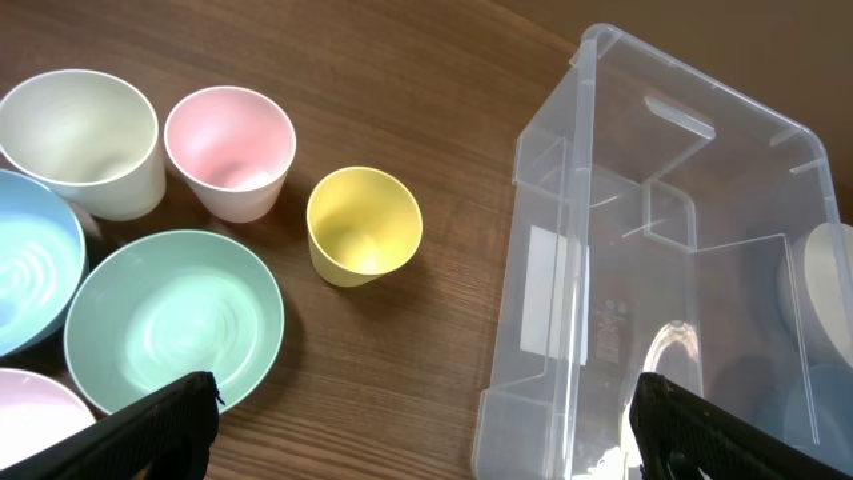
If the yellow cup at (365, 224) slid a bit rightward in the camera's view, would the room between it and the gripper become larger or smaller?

smaller

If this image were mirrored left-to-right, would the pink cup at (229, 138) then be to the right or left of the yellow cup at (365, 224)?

right

